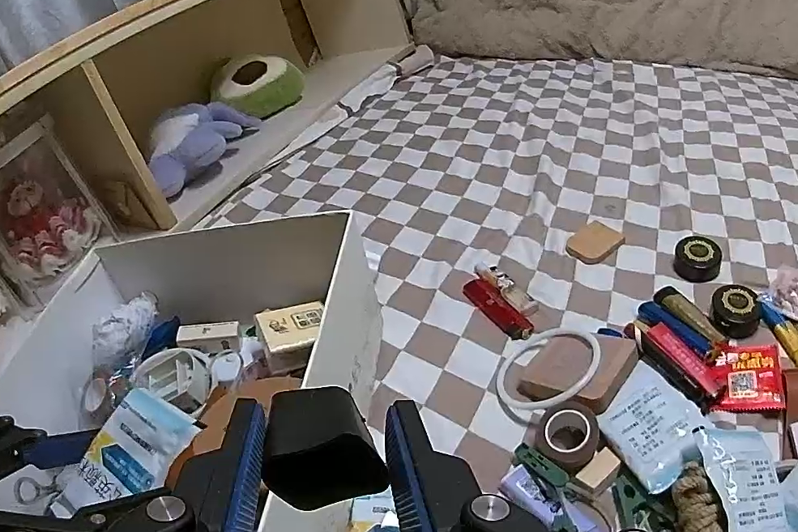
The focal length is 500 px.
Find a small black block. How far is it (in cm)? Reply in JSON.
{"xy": [322, 444], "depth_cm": 10.8}
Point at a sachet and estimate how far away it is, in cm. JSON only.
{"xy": [132, 444], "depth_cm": 24.9}
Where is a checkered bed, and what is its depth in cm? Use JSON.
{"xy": [565, 152], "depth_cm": 56.8}
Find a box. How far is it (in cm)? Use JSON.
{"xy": [241, 249], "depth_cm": 41.0}
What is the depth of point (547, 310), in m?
0.402
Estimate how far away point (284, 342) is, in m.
0.366
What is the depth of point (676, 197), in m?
0.440
